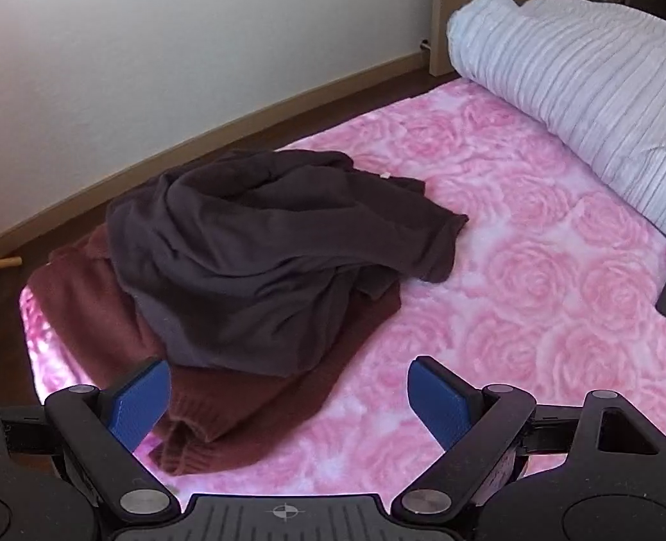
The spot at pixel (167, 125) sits 150.6cm from the camera.
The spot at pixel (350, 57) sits 177.3cm from the camera.
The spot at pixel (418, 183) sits 61.9cm from the camera.
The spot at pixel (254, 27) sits 145.4cm from the camera.
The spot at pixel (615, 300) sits 52.9cm from the camera.
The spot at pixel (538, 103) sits 68.8cm from the camera.
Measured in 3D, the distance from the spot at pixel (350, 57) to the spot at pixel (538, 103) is 125.7cm.
